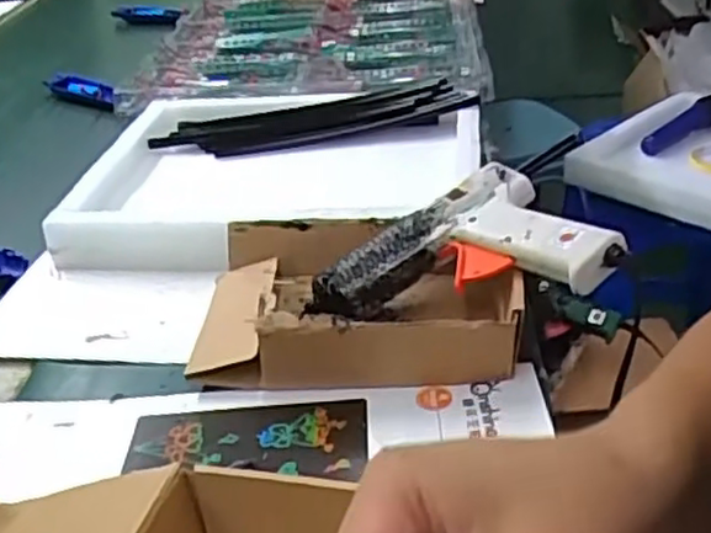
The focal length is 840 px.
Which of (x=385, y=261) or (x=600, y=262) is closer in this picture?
(x=600, y=262)

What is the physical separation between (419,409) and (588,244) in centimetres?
14.3

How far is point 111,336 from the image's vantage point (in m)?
0.605

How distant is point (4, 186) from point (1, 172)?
0.018 meters

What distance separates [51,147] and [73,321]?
514 millimetres

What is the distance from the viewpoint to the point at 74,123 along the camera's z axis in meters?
1.037

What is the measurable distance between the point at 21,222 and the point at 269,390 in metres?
0.677

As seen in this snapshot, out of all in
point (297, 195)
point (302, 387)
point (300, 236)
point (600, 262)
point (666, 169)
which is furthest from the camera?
point (666, 169)

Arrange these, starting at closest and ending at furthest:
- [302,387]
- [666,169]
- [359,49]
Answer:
[302,387]
[359,49]
[666,169]

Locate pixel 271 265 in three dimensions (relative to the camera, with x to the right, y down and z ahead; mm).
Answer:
(-61, -1, 621)

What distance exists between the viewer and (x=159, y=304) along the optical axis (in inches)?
24.98

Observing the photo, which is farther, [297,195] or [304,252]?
[297,195]

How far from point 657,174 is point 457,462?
97.5 cm

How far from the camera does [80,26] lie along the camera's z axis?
128.4cm

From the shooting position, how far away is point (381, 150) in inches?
31.67

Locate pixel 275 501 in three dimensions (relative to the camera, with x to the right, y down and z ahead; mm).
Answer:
(-39, 114, 410)

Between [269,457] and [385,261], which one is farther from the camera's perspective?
[385,261]

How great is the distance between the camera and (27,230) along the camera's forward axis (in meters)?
1.091

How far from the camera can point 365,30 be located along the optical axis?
3.488ft

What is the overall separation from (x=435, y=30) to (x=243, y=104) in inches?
12.83

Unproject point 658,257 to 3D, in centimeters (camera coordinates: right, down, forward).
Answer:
(44.4, -1.3, 122.4)

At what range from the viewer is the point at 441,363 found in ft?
1.713

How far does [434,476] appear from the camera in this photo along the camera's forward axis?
241 millimetres
